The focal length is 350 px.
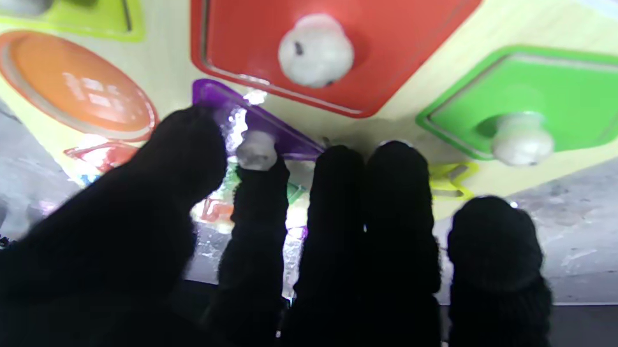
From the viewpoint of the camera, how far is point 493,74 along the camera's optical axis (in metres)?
0.08

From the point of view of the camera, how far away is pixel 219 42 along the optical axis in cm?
7.9

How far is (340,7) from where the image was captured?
0.07 meters

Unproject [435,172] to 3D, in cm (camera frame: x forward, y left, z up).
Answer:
(12.6, -4.5, 0.0)

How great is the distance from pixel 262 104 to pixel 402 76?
0.127 ft

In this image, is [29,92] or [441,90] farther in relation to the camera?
[29,92]

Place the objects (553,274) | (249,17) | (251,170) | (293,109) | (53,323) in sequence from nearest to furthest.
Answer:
(53,323) < (249,17) < (293,109) < (251,170) < (553,274)

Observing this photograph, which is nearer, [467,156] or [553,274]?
[467,156]

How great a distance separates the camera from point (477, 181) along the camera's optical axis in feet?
0.42

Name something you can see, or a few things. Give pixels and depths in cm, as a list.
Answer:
- board (166, 22): 7.5 cm
- red square (333, 28): 6.8 cm

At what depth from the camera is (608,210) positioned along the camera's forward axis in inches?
5.98

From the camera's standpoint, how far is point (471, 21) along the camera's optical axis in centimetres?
6.7

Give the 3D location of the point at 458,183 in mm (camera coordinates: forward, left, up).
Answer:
(130, -55, -3)

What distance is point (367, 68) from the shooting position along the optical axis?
8.1cm

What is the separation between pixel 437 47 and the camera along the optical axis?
7.3 centimetres

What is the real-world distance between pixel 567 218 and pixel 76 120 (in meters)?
0.21

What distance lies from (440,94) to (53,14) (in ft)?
0.30
